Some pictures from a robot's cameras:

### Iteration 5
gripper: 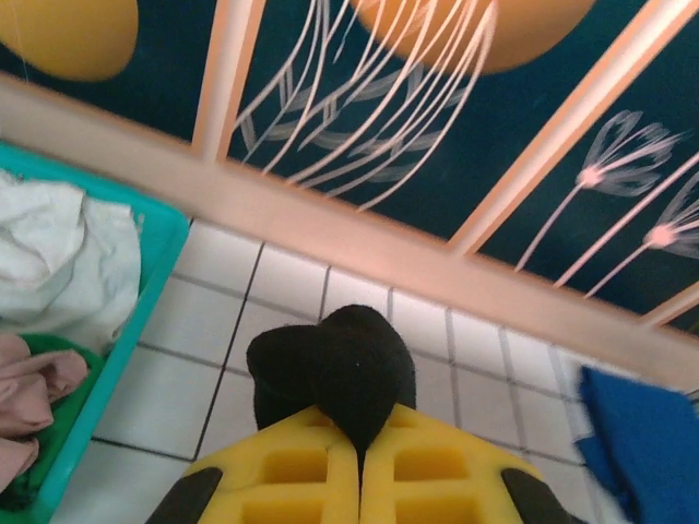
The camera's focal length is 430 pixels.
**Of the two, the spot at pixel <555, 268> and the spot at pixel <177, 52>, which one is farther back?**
the spot at pixel <555, 268>

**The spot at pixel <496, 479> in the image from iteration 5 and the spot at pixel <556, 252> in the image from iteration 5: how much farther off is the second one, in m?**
around 0.523 m


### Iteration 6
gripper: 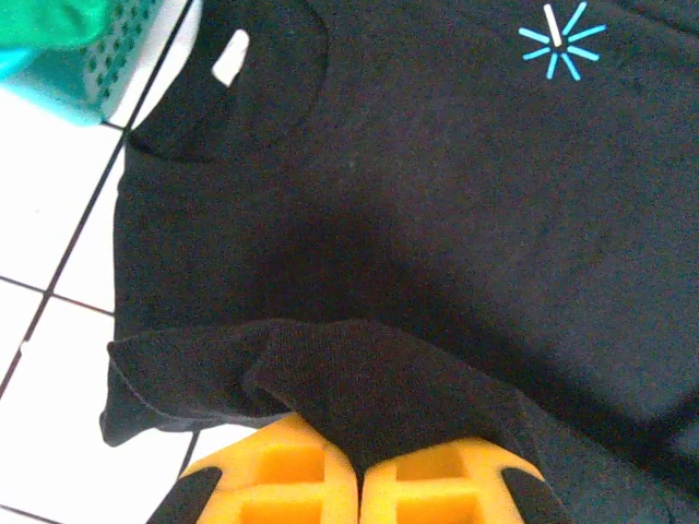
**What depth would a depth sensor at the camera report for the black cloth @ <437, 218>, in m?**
around 0.250 m


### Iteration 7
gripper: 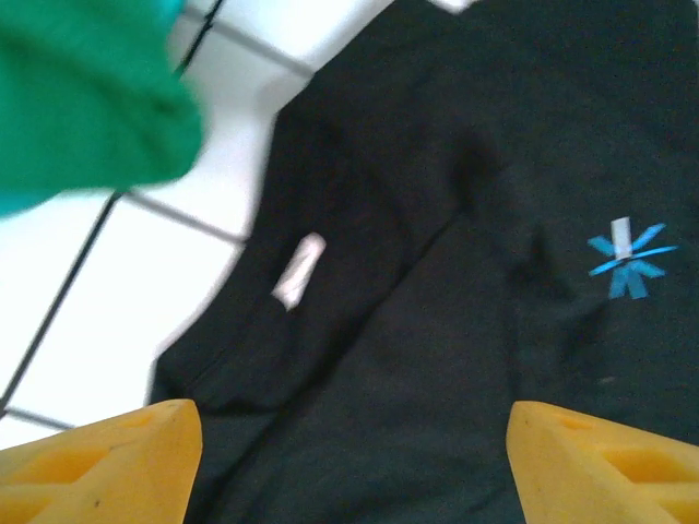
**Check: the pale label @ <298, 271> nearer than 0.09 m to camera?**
nope

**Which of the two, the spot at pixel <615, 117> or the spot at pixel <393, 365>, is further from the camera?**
the spot at pixel <615, 117>


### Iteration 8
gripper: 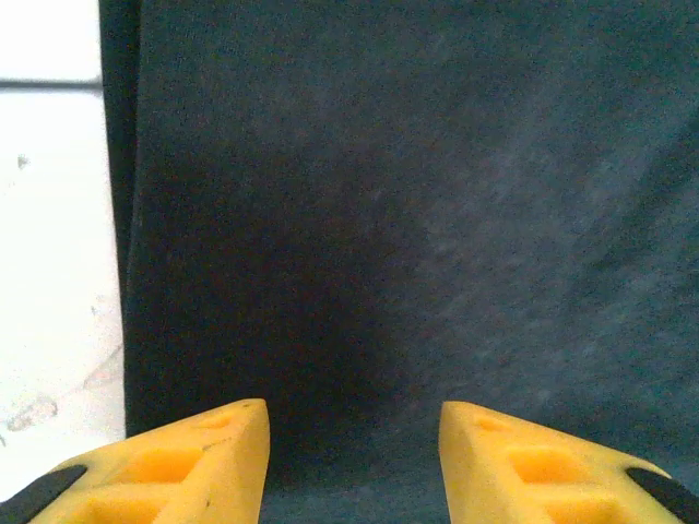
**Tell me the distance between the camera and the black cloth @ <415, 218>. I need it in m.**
around 0.125 m

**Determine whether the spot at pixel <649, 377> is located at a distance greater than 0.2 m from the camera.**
nope

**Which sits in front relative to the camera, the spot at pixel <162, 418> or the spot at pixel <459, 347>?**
the spot at pixel <162, 418>

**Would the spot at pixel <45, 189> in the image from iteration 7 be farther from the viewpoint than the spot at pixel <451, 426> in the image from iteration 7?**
nope

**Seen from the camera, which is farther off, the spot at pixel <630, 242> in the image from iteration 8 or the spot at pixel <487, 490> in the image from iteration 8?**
the spot at pixel <630, 242> in the image from iteration 8

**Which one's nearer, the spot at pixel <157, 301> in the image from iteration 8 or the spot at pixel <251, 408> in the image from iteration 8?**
the spot at pixel <251, 408> in the image from iteration 8

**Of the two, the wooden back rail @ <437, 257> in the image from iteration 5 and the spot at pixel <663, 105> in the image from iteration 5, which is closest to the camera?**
the spot at pixel <663, 105> in the image from iteration 5

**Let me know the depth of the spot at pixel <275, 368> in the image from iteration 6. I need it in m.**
around 0.091 m

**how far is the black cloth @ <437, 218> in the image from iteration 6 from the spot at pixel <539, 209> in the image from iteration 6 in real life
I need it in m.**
around 0.063 m

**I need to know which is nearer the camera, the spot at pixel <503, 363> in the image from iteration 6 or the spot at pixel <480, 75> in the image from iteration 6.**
the spot at pixel <503, 363> in the image from iteration 6

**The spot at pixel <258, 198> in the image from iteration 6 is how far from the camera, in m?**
around 0.241 m

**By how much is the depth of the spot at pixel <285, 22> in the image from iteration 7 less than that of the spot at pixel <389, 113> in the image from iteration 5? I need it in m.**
0.231 m

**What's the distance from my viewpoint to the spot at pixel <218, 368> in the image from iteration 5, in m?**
around 0.468 m

